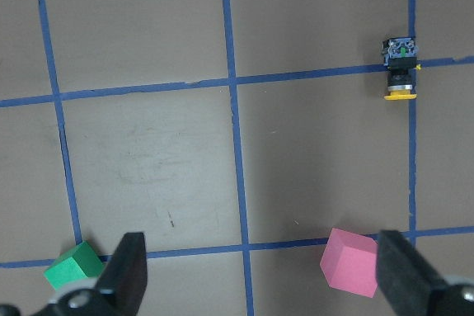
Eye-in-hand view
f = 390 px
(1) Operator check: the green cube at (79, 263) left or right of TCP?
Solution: left
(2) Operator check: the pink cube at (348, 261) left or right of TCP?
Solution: right
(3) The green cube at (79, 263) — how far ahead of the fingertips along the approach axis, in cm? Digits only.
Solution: 32.0
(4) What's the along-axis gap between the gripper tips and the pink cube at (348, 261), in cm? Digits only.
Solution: 30.4
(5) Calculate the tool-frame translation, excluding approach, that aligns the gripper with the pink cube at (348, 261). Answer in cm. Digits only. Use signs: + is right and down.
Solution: 12.7, 17.5
